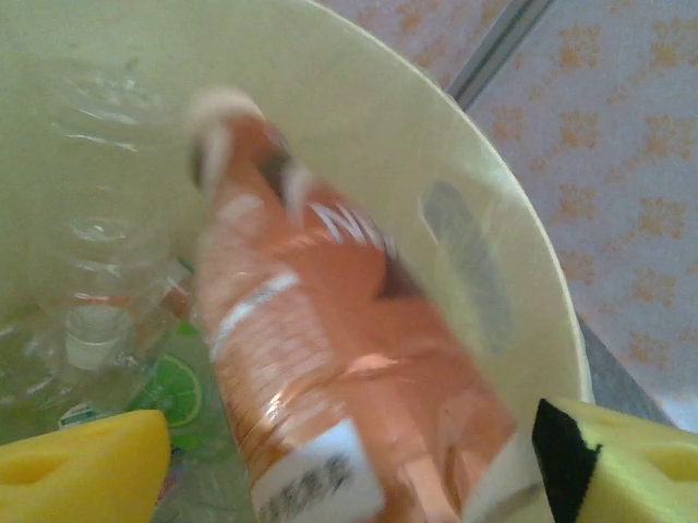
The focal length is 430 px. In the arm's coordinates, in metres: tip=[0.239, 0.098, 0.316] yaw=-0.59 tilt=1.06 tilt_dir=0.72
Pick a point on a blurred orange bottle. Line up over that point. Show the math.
Blurred orange bottle: pixel (327, 360)
Going straight down, the gripper lands at: (341, 424)
Error right in the image ≈ -0.002 m
Error up in the image ≈ 0.016 m
Image right, in the arm's axes = (cos(yaw), sin(yaw)) = (cos(-0.59), sin(-0.59)) = (0.831, -0.556)
Image up, in the arm's axes = (-sin(yaw), cos(yaw)) = (0.556, 0.831)
Move = error right × image right + error up × image up = -0.002 × (0.831, -0.556) + 0.016 × (0.556, 0.831) = (0.007, 0.014) m
Target = tip + move = (0.239, 0.098) + (0.007, 0.014) = (0.246, 0.112) m
Length of the move = √(0.007² + 0.014²) = 0.016 m
Lined up to begin with (within 0.02 m)? 0.016 < 0.02, so yes
